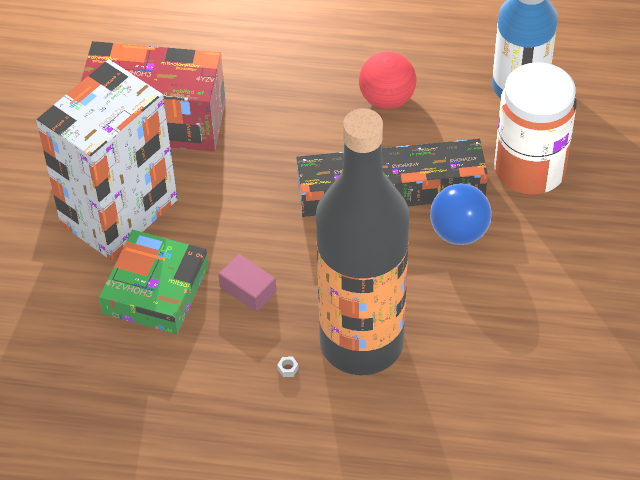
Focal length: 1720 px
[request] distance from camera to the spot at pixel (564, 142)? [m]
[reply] 1.59
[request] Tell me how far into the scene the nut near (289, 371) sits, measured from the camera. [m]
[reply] 1.52
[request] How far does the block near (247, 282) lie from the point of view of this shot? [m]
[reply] 1.56
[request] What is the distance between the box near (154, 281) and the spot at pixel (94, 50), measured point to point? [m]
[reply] 0.25
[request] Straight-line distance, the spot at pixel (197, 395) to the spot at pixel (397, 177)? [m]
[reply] 0.28
